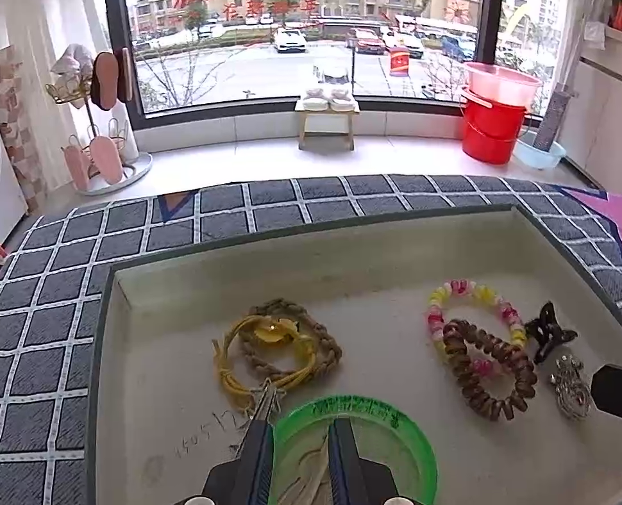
**Question:** depth from camera for the spot at (x=480, y=413)
A. 28.3 centimetres B. 47.2 centimetres C. 17.0 centimetres
**Answer:** C. 17.0 centimetres

**Question:** I need to know: is the spot at (x=335, y=248) over 20 centimetres from the camera?
A. Yes B. No
**Answer:** A. Yes

**Question:** At what distance from the camera does the spot at (x=621, y=370) appear?
A. 11.4 centimetres B. 16.9 centimetres
**Answer:** A. 11.4 centimetres

**Question:** How far off is the spot at (x=322, y=184) from whoever took this picture?
A. 34.7 centimetres B. 59.1 centimetres
**Answer:** A. 34.7 centimetres

